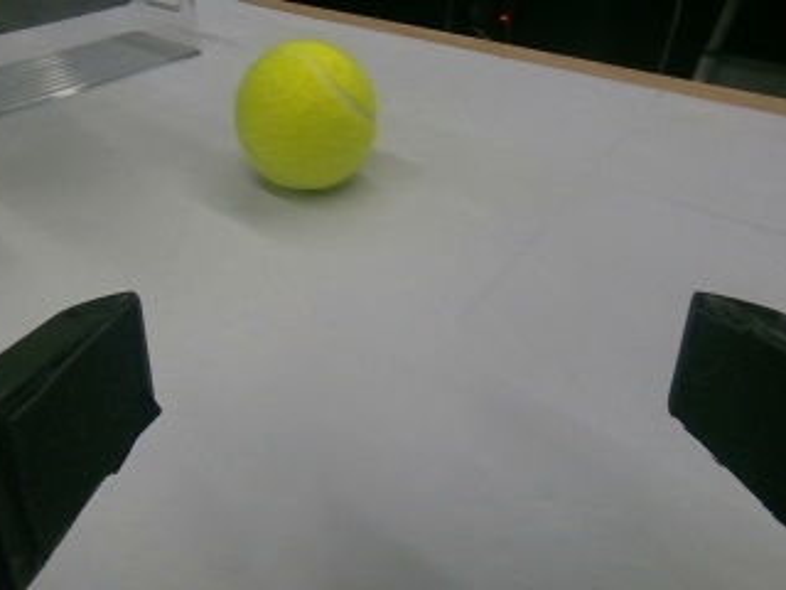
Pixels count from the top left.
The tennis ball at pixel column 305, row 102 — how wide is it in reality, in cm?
5.9 centimeters.

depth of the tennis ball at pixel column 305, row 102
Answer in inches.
8.5 inches.

